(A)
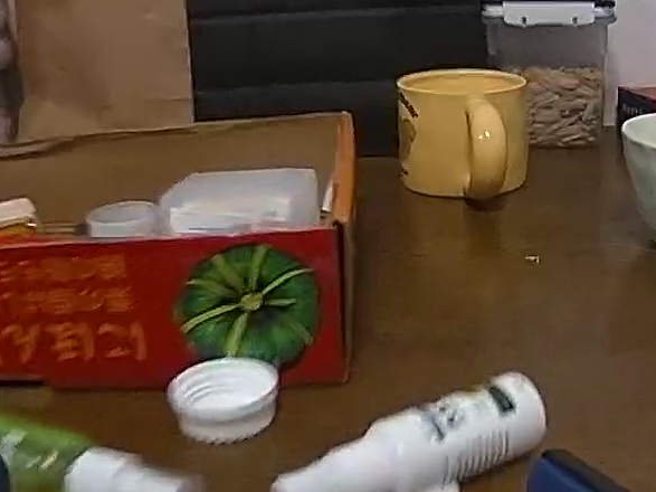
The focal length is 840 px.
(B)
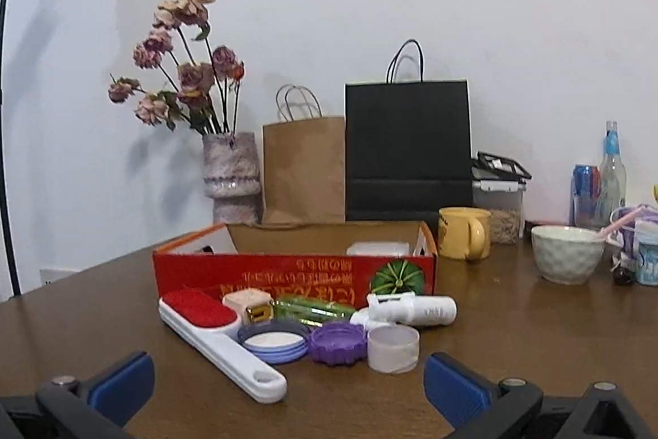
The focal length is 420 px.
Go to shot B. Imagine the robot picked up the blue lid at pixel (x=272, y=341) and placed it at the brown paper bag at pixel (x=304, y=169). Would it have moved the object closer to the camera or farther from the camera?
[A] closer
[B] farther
[B] farther
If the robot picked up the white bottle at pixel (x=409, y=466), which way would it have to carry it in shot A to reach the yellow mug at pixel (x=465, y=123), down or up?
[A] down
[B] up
[B] up
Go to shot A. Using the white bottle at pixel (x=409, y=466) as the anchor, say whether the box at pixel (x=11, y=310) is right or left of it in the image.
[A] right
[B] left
[B] left
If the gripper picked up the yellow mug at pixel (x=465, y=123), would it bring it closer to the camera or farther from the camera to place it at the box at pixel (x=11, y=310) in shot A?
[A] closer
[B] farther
[A] closer
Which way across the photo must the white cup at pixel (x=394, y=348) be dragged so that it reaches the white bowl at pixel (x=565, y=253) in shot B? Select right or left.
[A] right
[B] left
[A] right
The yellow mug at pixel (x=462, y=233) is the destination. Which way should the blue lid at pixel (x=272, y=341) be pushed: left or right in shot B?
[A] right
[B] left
[A] right
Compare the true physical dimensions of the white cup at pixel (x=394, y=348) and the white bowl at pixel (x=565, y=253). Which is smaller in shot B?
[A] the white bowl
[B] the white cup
[B] the white cup
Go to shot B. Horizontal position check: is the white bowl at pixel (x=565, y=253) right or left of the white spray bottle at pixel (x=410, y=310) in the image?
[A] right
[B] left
[A] right
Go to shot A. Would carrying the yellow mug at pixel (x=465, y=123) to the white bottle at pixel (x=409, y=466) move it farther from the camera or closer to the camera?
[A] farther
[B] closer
[B] closer
